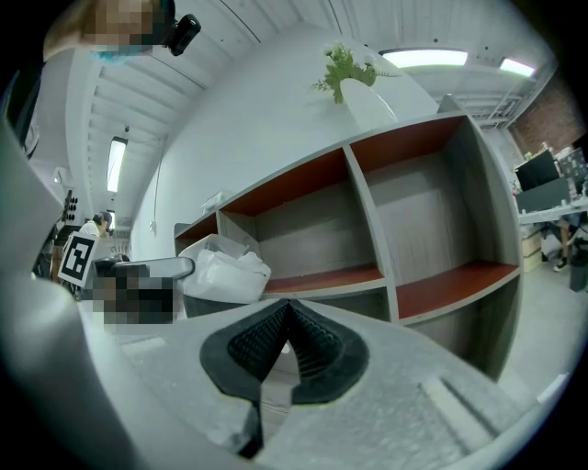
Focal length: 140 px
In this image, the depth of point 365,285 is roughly 171 millimetres.
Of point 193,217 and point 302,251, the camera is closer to point 302,251.
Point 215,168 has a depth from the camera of 544 millimetres.
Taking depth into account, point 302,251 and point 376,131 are 296 millimetres apart.
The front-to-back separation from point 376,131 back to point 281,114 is 238 millimetres.
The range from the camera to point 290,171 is 233 millimetres.
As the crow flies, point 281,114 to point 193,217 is 612 millimetres.
